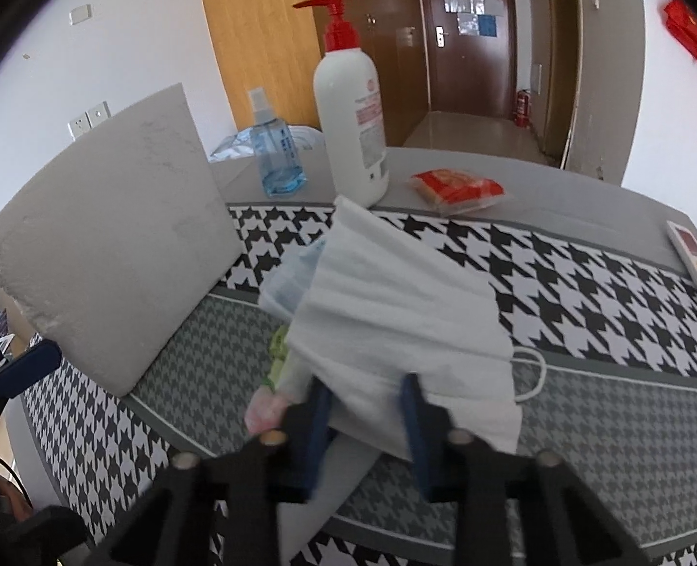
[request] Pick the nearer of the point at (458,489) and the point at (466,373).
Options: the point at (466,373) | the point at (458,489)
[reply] the point at (458,489)
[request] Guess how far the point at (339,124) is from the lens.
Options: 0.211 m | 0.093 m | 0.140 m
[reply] 0.211 m
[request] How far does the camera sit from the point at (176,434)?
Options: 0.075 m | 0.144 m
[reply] 0.144 m
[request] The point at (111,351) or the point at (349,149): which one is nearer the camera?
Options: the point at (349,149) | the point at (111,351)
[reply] the point at (111,351)
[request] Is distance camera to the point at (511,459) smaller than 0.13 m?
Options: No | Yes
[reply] Yes
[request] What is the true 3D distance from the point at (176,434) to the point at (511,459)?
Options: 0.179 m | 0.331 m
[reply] 0.179 m
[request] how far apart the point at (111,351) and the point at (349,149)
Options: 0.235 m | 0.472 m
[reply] 0.235 m
